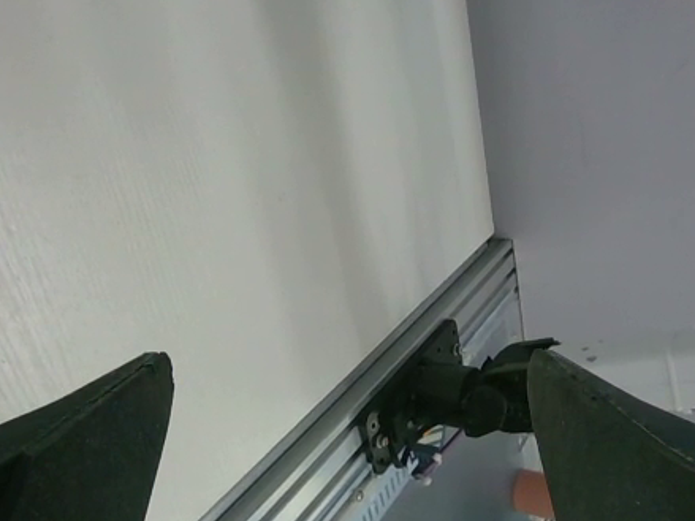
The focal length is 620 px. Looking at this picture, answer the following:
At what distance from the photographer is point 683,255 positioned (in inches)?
29.63

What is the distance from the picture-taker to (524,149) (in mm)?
802

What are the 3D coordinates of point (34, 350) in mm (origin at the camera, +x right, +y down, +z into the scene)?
(-161, 46, 312)

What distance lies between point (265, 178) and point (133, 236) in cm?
12.0

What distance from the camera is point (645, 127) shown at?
0.72m

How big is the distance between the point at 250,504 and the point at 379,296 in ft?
0.73

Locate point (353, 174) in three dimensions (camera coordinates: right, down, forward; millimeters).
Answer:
(5, -74, 543)

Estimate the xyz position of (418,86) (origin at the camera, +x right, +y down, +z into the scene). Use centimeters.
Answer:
(7.2, -17.6, 63.4)

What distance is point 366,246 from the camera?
22.24 inches

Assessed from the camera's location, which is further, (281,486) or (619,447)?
(281,486)

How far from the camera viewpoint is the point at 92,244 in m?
0.34

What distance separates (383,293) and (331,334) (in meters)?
0.09

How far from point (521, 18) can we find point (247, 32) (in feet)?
1.41

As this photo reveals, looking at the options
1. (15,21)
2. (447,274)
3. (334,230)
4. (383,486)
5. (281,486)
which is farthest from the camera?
(447,274)

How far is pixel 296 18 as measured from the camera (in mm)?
473

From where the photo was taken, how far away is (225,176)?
418 mm

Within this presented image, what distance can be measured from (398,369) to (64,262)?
356mm

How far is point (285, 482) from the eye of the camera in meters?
0.48

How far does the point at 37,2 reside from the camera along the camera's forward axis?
30.9cm

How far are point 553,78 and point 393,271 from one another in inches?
13.20

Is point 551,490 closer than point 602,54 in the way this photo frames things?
Yes

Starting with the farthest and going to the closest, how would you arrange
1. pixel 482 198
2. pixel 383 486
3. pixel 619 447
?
pixel 482 198, pixel 383 486, pixel 619 447

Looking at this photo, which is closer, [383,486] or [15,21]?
[15,21]
